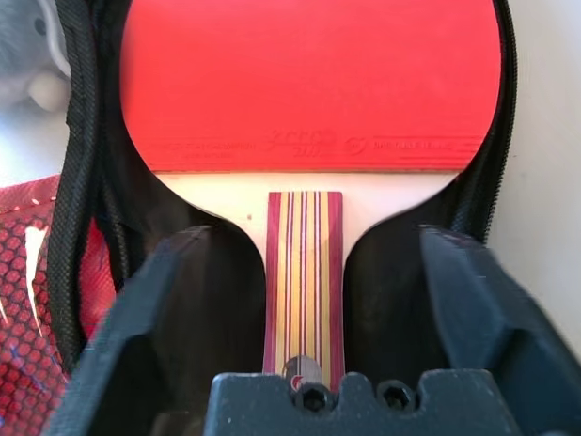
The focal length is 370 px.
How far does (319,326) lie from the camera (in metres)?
0.109

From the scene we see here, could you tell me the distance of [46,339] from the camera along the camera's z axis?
0.116m

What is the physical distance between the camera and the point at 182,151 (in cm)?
12.6

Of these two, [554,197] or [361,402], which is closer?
[361,402]

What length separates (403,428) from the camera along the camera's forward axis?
0.188 ft

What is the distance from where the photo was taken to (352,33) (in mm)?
128

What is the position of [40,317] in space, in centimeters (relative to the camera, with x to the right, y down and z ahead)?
(-8.0, 3.2, 11.7)

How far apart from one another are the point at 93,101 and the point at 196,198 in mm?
52

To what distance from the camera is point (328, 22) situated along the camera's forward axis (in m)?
0.128

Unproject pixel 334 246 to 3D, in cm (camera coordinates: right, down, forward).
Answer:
(1.4, 0.9, 11.7)

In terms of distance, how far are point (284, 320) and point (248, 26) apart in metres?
0.100

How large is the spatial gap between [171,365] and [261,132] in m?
0.077

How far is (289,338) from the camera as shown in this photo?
0.355ft

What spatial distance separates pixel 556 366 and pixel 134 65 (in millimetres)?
148

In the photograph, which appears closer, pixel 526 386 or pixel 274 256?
pixel 526 386

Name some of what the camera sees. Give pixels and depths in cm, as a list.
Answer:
- ping-pong paddle (309, 87): 12.7 cm

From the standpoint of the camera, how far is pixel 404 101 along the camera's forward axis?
124 mm
